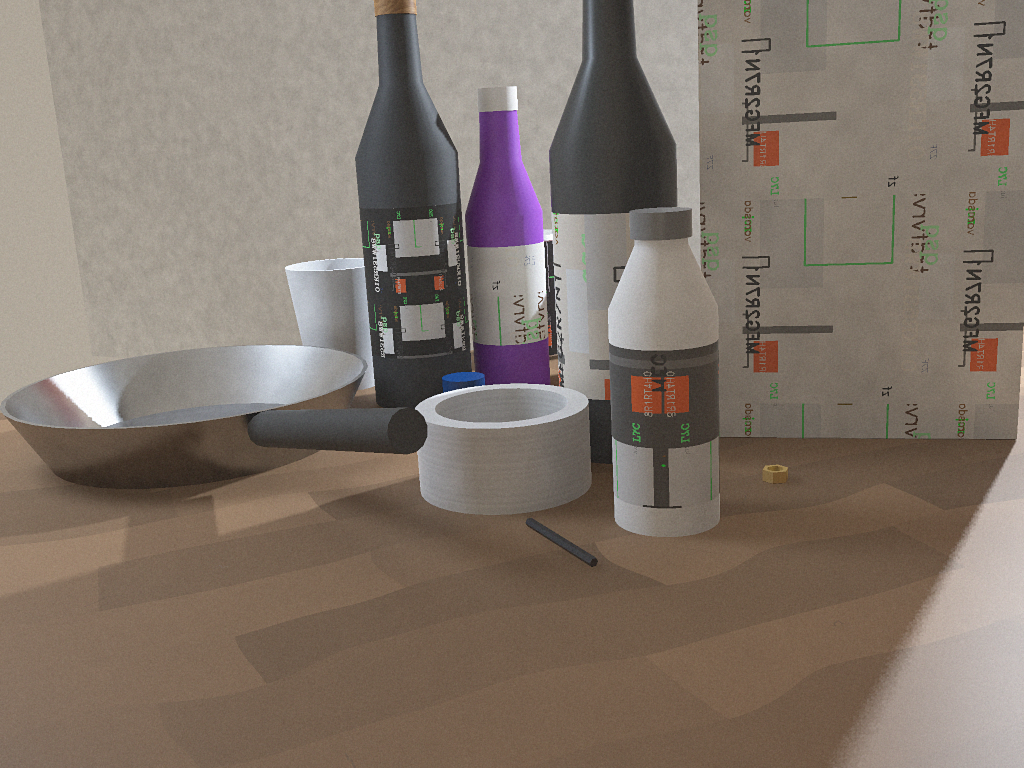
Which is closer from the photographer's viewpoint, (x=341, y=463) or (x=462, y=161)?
(x=341, y=463)

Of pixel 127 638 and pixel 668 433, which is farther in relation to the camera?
pixel 668 433

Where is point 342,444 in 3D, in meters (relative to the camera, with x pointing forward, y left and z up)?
(0.529, 0.085, -0.030)

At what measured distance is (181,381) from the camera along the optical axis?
819 millimetres

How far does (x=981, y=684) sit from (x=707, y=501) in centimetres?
17.2

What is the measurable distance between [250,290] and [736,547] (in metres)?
4.945

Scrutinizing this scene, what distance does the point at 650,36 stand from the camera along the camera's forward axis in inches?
155.38

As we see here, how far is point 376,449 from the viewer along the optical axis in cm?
50.4

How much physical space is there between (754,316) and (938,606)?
0.260m

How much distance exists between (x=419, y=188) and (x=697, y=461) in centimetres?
33.4

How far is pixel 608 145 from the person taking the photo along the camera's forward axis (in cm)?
59.2

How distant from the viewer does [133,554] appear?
535 mm

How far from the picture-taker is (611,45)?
599 millimetres

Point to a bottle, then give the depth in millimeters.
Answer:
[664,383], 500 millimeters

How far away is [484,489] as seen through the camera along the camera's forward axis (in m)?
0.559

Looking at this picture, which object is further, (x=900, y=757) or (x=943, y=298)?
(x=943, y=298)

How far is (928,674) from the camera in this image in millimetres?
380

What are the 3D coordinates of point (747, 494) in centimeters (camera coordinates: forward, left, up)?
(57.1, -12.8, -6.0)
